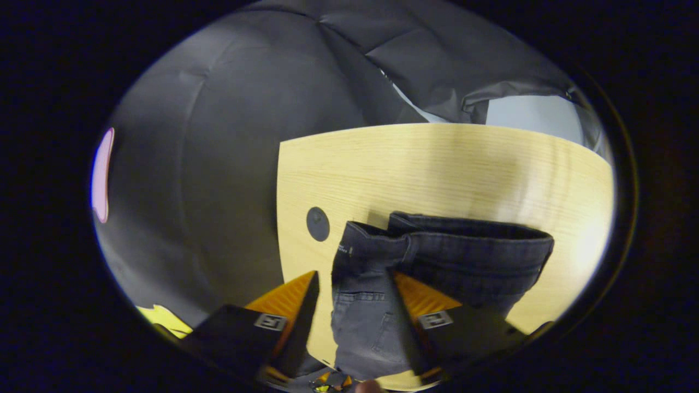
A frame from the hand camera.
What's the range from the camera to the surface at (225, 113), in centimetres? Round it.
Close to 21cm.
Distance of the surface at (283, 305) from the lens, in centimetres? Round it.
It's roughly 8cm from the lens.
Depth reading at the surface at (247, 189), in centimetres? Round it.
About 29cm from the camera.
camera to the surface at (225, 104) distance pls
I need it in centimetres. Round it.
Its depth is about 21cm.
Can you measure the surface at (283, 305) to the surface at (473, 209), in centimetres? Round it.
Roughly 16cm in a straight line.
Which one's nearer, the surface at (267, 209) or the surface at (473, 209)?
The surface at (473, 209) is nearer the lens.
